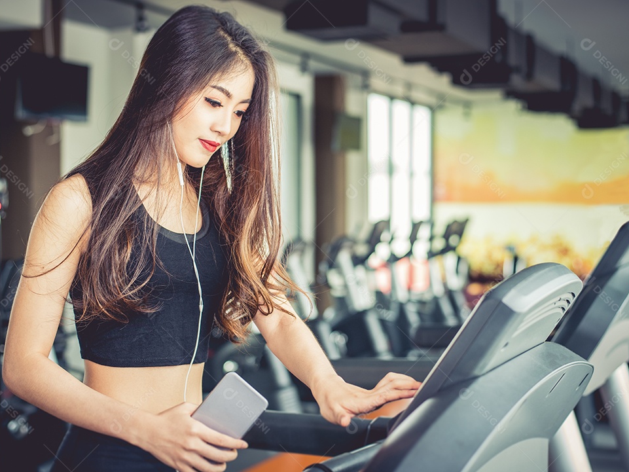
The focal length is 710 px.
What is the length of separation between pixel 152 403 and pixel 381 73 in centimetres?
730

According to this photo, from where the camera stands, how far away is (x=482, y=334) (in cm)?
68

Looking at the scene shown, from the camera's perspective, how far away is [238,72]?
120 centimetres

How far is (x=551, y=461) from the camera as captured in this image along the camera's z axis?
4.29ft

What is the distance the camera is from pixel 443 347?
2.67 metres

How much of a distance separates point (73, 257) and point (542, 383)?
72cm

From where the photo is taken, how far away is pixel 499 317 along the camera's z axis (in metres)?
0.67

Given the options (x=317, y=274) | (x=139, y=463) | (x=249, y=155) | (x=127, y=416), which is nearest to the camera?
(x=127, y=416)

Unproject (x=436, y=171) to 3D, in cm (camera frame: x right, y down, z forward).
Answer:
(186, -99, 1081)

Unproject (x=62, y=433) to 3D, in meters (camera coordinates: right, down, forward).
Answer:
(-0.83, 0.65, 2.33)

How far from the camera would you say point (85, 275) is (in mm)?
1124

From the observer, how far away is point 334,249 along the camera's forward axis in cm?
476

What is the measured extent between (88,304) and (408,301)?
4664 millimetres

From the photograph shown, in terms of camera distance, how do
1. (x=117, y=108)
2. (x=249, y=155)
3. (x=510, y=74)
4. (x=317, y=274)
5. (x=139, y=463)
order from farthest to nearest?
1. (x=317, y=274)
2. (x=510, y=74)
3. (x=117, y=108)
4. (x=249, y=155)
5. (x=139, y=463)

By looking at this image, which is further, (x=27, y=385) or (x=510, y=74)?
(x=510, y=74)

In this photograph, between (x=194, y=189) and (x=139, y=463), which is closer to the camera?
(x=139, y=463)

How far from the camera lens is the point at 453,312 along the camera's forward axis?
5966 mm

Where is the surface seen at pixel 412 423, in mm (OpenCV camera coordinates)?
(93, 179, 676)

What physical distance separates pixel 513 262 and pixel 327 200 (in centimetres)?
251

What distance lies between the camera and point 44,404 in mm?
1011

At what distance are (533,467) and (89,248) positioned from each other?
2.38 ft

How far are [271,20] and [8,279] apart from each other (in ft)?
12.3

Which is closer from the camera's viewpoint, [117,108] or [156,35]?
[156,35]
